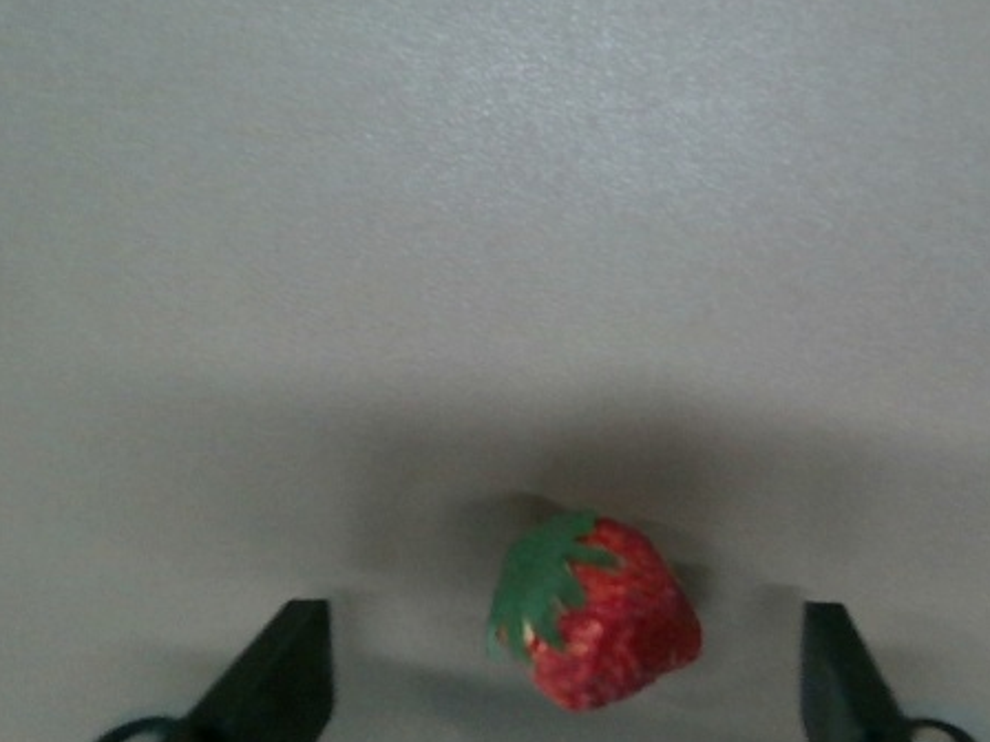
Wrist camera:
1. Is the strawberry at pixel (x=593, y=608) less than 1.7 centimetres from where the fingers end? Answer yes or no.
no
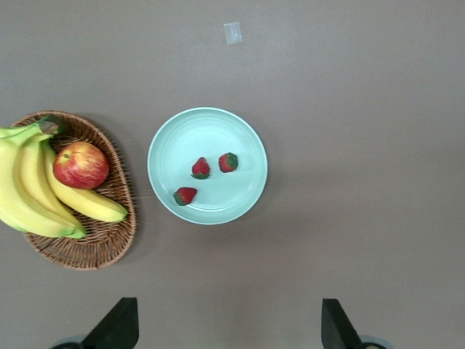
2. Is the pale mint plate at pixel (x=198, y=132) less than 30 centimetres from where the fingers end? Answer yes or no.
no
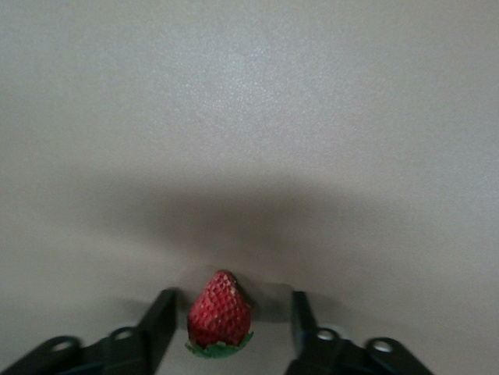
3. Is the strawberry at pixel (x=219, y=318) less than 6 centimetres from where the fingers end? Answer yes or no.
yes
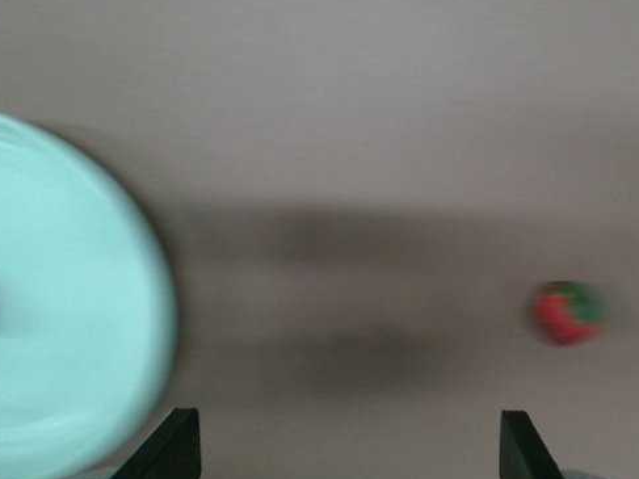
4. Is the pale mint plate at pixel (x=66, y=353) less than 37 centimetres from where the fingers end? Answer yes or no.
yes
